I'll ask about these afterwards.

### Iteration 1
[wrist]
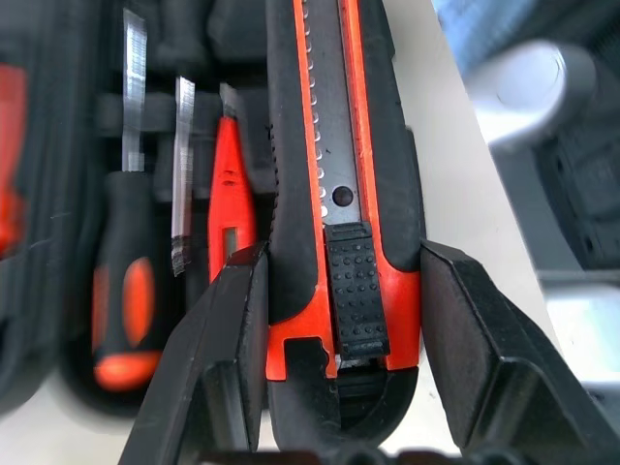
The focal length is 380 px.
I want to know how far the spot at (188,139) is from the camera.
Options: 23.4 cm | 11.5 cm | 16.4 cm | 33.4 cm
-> 16.4 cm
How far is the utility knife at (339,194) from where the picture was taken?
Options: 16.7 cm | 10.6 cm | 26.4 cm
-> 10.6 cm
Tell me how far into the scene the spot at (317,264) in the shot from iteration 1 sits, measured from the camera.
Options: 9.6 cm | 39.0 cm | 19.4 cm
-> 9.6 cm
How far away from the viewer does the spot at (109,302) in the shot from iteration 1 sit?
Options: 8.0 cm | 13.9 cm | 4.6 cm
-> 13.9 cm

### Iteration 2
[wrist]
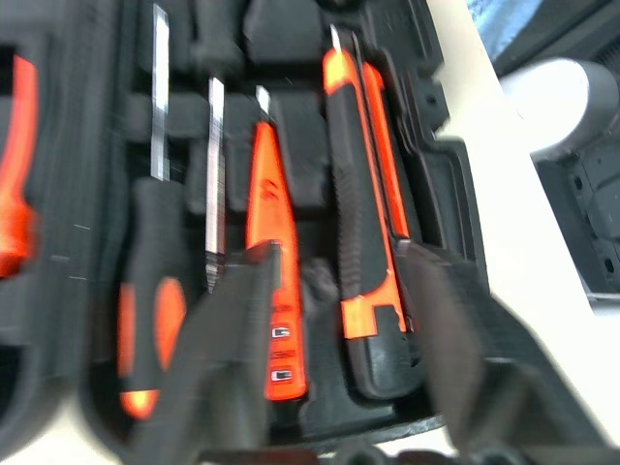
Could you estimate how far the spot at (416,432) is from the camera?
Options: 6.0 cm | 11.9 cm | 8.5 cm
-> 11.9 cm
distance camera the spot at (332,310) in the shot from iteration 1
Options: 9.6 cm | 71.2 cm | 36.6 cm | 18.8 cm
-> 9.6 cm

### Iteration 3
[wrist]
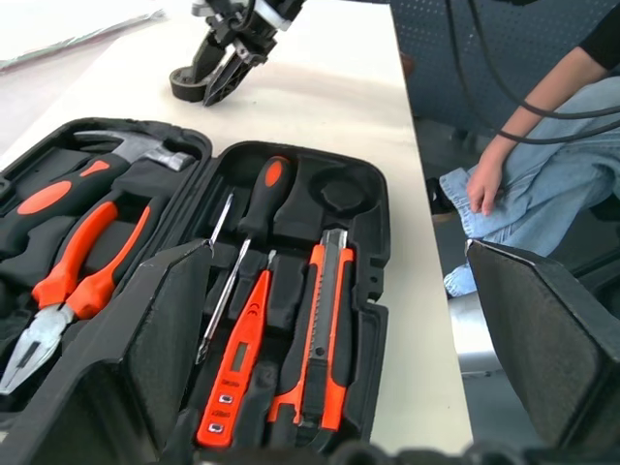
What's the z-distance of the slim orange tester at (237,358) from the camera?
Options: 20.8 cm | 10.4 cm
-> 20.8 cm
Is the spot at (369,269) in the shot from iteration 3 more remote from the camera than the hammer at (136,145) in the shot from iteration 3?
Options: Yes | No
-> No
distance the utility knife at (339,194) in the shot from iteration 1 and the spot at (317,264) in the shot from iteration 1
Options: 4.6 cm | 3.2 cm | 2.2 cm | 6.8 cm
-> 2.2 cm
